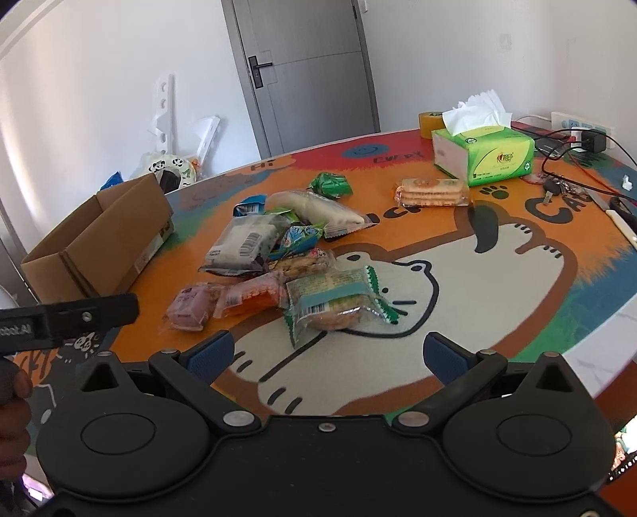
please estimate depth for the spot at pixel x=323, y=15 146.8 cm
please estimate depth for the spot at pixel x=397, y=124 166.9 cm
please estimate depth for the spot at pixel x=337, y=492 3.8 cm
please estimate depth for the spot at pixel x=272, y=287 23.2 cm
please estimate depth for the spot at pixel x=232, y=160 191.8 cm
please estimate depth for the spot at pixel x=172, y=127 165.5 cm
